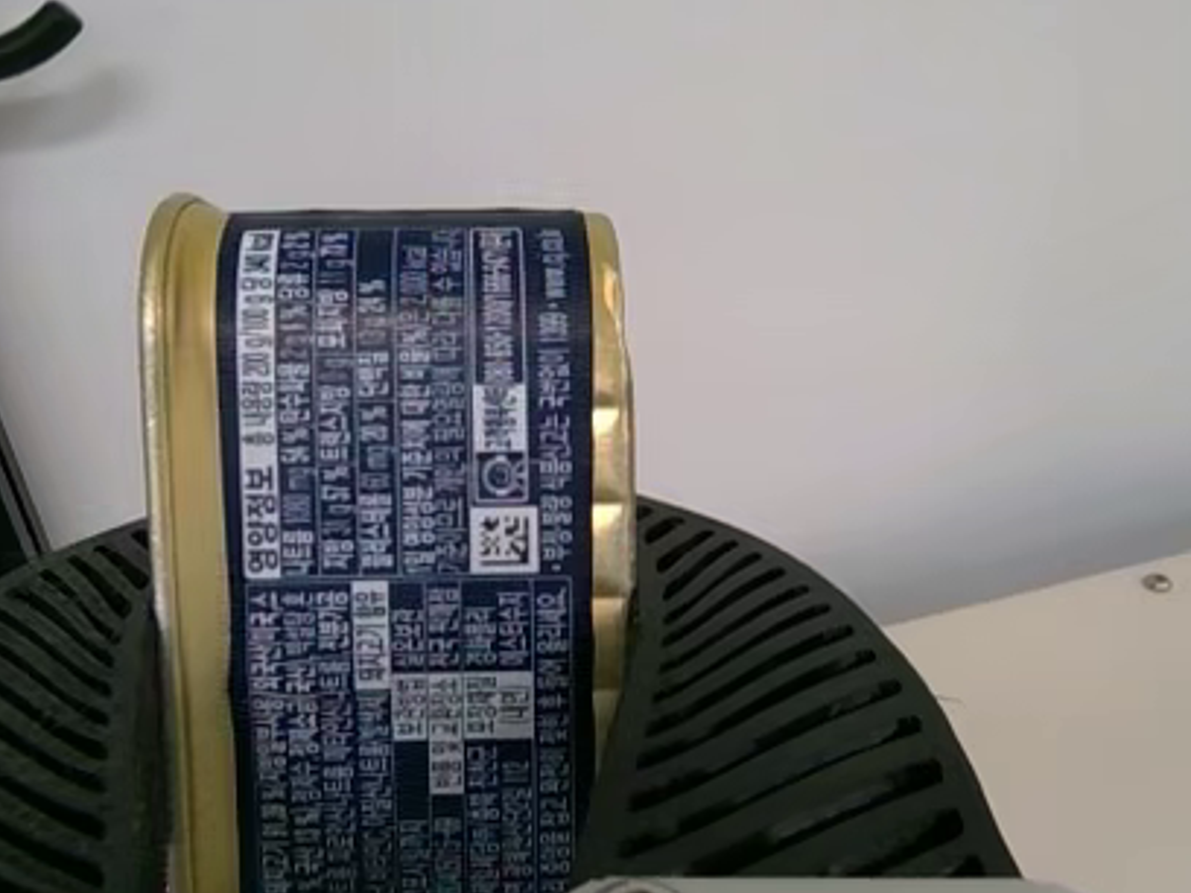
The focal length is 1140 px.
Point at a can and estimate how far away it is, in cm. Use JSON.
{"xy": [389, 599], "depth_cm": 10.7}
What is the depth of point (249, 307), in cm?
10.4
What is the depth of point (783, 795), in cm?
8.5
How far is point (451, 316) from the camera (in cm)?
10.5
